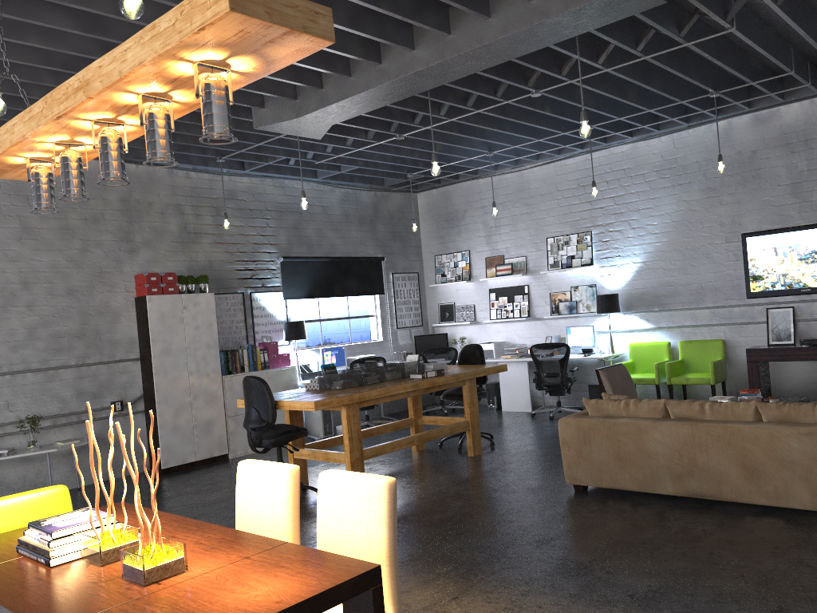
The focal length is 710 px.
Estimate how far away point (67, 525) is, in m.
2.75
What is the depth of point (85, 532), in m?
2.75
